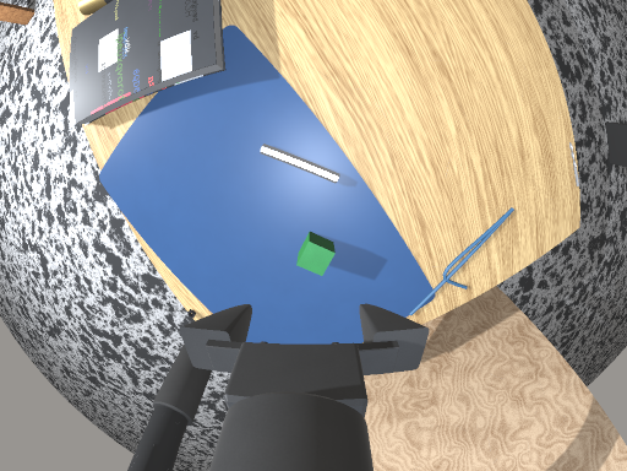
the book at [141, 52] camera distance ... 15.9 centimeters
the cube at [316, 254] camera distance ... 22.8 centimeters
range the book at [141, 52] to the cube at [316, 254] ... 25.9 centimeters
the surface at [387, 388] z distance from camera ... 57.1 centimeters
far object the surface at [138, 401] vs the surface at [383, 31] ... the surface at [138, 401]
